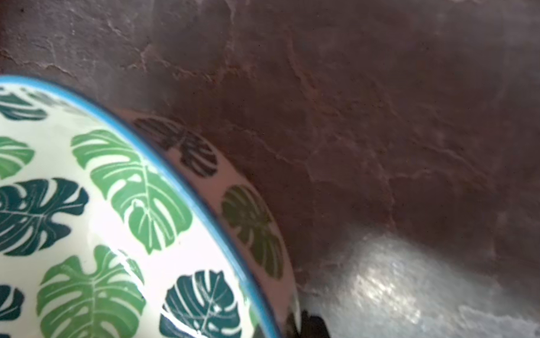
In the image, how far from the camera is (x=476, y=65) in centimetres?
10.3

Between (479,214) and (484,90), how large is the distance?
0.107ft

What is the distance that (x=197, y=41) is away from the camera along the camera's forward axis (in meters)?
0.133

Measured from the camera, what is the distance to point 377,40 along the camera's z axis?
111mm

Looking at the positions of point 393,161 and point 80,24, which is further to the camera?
point 80,24

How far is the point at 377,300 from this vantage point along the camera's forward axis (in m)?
0.131

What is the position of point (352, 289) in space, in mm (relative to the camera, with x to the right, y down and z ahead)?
(27, 35, 133)

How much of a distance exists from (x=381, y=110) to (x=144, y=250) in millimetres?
92

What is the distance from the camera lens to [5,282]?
14.0 cm

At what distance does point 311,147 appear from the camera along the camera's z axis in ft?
0.415

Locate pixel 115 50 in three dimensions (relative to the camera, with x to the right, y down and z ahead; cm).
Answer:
(-5.7, -4.2, 14.6)

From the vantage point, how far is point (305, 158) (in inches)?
5.05

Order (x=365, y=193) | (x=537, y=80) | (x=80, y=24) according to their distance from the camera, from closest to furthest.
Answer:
(x=537, y=80) → (x=365, y=193) → (x=80, y=24)

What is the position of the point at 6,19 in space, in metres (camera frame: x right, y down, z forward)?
(-0.109, -0.058, 0.163)

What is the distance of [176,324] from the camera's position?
5.74 inches

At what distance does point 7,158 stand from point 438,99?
0.414 ft

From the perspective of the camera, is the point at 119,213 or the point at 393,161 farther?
the point at 119,213

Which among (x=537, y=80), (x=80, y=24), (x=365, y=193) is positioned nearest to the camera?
(x=537, y=80)

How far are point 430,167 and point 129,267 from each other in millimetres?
108

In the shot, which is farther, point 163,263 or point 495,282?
point 163,263

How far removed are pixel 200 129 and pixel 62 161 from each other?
0.143ft

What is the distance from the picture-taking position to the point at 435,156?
0.113 metres

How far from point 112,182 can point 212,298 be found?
48 millimetres
